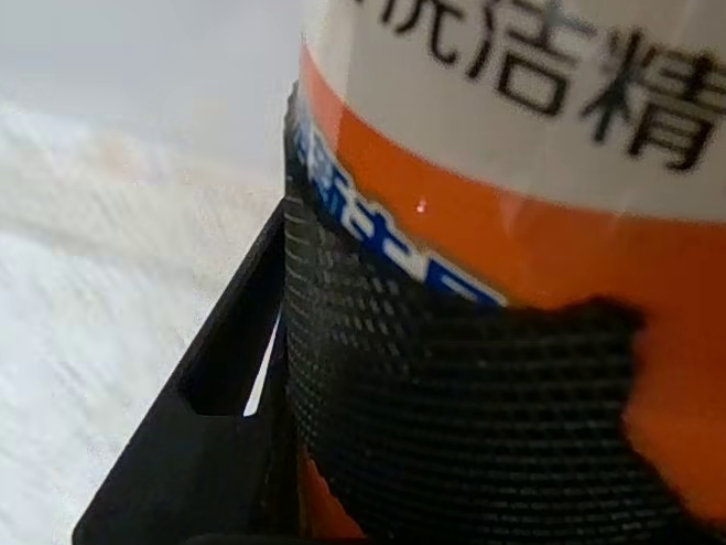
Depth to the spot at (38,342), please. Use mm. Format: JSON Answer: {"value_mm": 245}
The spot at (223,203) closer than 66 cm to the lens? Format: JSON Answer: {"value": true}
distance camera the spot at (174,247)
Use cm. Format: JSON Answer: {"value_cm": 26.9}
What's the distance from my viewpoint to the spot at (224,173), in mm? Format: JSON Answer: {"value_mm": 290}
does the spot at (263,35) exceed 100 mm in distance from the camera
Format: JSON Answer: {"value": true}
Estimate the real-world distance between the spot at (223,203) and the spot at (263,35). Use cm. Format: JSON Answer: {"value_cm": 7.0}
